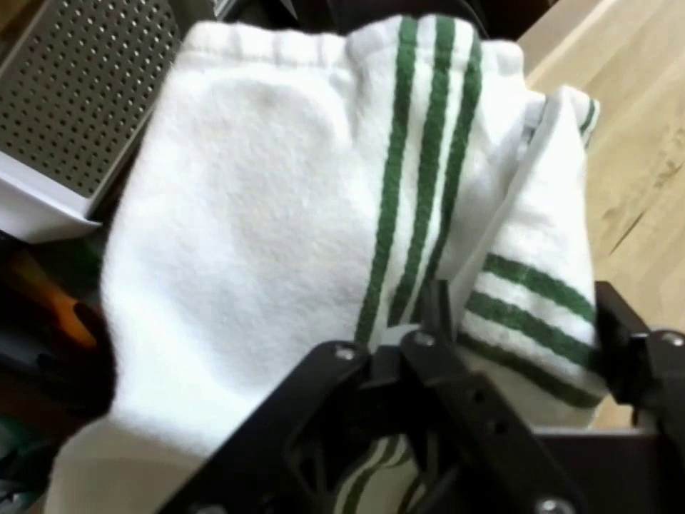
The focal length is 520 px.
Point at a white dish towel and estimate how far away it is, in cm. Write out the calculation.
Position in the image: (361, 165)
Edges: (104, 269), (589, 257)
Size in pixels = √((589 − 104)² + (269 − 257)²) = 485 px
True size ≈ 13.3 cm
Distance = focal length × true size ÷ size in pixels = 520 × 13.3 ÷ 485 = 14.3 cm
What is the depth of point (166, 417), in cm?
13.1
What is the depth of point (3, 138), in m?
0.219
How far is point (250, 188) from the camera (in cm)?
15.6
